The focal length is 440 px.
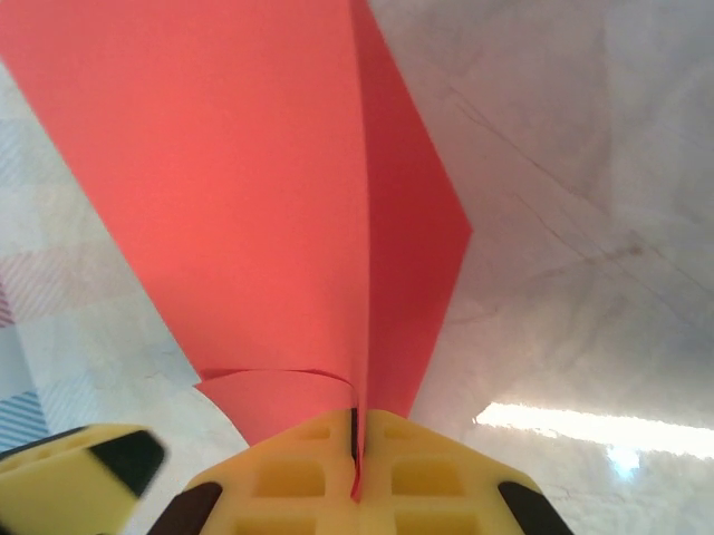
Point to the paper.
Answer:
[244, 167]

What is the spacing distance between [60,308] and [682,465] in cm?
43.1

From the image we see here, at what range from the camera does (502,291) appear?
0.12m

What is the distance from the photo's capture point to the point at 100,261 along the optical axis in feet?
0.96

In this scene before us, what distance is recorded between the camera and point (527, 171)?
10.5 cm

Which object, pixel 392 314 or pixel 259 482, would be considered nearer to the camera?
pixel 259 482

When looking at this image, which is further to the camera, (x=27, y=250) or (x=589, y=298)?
(x=27, y=250)

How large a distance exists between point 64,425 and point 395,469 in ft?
1.75

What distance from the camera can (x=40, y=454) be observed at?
0.545 ft

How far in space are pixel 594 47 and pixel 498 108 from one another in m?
0.02

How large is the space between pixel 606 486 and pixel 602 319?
0.04m

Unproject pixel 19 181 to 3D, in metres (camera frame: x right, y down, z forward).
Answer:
(-0.284, -0.075, 0.371)

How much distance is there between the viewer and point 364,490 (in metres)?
0.06

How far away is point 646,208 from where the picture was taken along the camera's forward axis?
3.59 inches

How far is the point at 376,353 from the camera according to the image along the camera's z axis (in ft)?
0.39

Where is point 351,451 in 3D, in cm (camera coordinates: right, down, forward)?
(0.0, 3.0, 7.1)

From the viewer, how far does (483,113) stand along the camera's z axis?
0.11m
